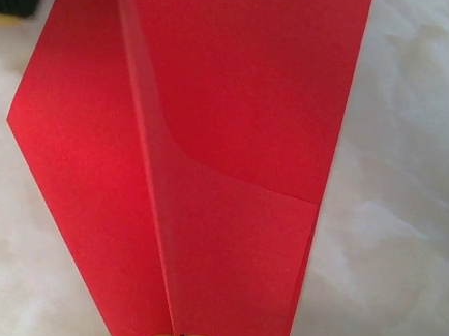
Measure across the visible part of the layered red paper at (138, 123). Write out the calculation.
Real size ≈ 9.8 cm
Edge pixels: (16, 94), (329, 169)
Apparent size = √((329 - 16)² + (169 - 94)²) = 322 px
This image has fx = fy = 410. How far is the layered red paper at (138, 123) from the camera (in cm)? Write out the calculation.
Distance = focal length × real size / apparent size = 410 × 9.8 / 322 = 12.5 cm
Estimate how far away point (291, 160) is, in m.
0.12
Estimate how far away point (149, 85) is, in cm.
12.5
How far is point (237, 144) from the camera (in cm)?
12.2
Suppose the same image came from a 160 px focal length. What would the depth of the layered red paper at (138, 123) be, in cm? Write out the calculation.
Distance = focal length × real size / apparent size = 160 × 9.8 / 322 = 4.9 cm
